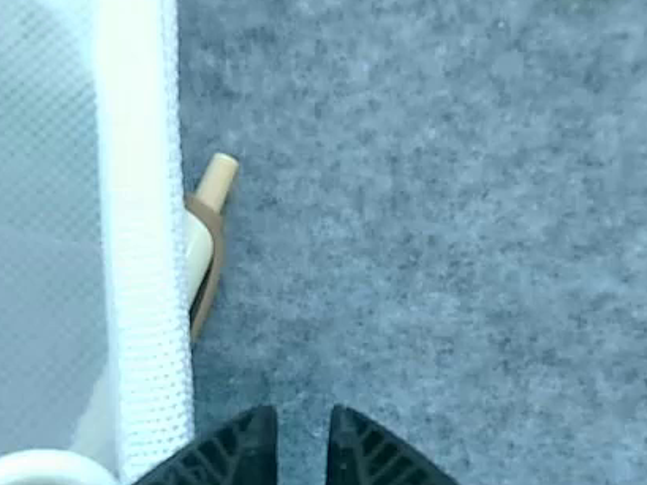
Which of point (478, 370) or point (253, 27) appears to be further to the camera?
point (253, 27)

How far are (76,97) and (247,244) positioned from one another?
0.157 ft

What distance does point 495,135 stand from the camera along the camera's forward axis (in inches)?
5.84

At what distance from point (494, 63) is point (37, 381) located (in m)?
0.116

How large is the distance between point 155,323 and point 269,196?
0.144ft

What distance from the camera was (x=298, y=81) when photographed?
157 millimetres

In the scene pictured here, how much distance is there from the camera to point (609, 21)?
15.1 centimetres

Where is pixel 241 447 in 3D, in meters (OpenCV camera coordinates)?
(-0.013, 0.033, 0.113)

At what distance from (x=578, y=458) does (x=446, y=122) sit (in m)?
0.072

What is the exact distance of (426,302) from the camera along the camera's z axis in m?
0.142

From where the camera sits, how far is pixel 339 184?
0.493 ft

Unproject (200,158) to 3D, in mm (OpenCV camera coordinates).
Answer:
(-27, -18, 156)

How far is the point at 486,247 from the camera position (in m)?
0.143

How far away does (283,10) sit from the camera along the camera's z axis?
0.161 meters

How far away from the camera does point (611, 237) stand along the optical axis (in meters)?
0.140

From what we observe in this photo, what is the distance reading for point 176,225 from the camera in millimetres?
121

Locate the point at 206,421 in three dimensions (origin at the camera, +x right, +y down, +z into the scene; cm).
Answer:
(-2.4, 3.6, 14.3)

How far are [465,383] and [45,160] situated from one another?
0.098 m

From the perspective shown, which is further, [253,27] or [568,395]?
[253,27]

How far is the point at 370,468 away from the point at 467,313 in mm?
45
